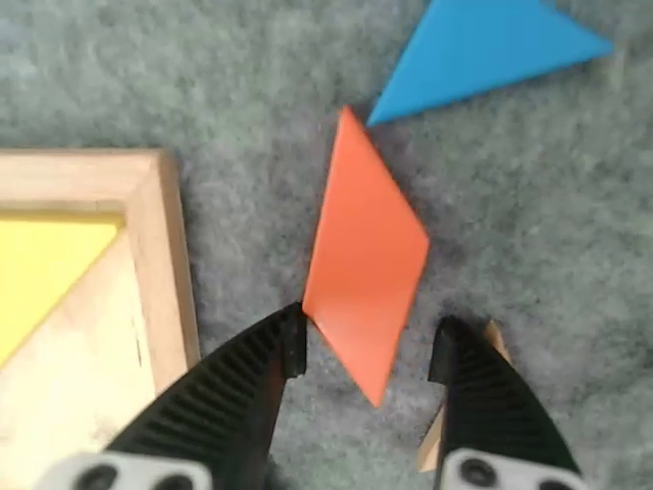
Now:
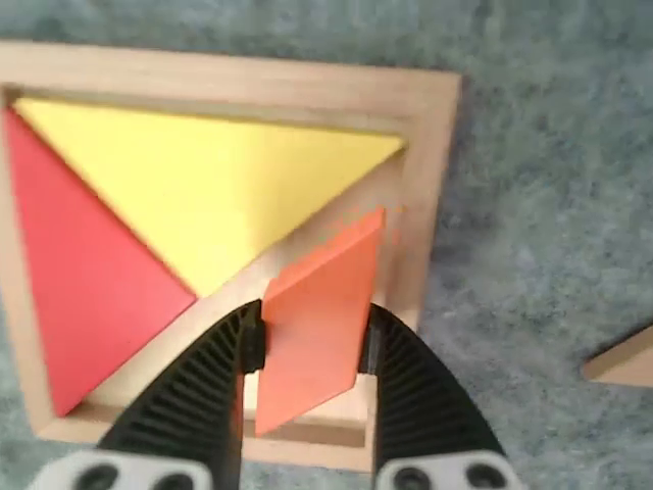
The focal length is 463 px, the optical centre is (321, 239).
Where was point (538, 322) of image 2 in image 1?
[336, 391]
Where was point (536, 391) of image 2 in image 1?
[355, 462]
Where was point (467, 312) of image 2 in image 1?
hidden
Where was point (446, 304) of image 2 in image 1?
hidden
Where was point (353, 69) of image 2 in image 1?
[46, 159]
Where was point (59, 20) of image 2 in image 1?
out of view
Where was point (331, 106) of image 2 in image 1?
[34, 198]
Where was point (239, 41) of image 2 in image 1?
out of view
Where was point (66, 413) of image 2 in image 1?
out of view
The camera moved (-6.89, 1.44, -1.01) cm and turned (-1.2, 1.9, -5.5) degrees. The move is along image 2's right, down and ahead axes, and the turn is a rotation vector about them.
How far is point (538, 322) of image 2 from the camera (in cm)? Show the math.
In image 1: (336, 391)
Lens distortion: small
With the camera's turn undone = (336, 391) rotated by (1.2, -1.9, 5.5) degrees = (307, 380)
Parallax in x = 307 - 538 = -231 px
Pixels from centre = 307 - 321 = -14 px
Depth = (focal length · move right - pixels from centre · move ahead) / parallax = (463 · (-6.89) - (-14) · (-1.01)) / (-231) = (-3190.07 - 14.14) / (-231) = -3204.21 / (-231) = 13.9 cm
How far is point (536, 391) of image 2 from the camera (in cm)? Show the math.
In image 1: (355, 462)
Lens distortion: small
With the camera's turn undone = (355, 462) rotated by (1.2, -1.9, 5.5) degrees = (319, 451)
Parallax in x = 319 - 536 = -217 px
Pixels from centre = 319 - 321 = -2 px
Depth = (focal length · move right - pixels from centre · move ahead) / parallax = (463 · (-6.89) - (-2) · (-1.01)) / (-217) = (-3190.07 - 2.02) / (-217) = -3192.09 / (-217) = 14.7 cm
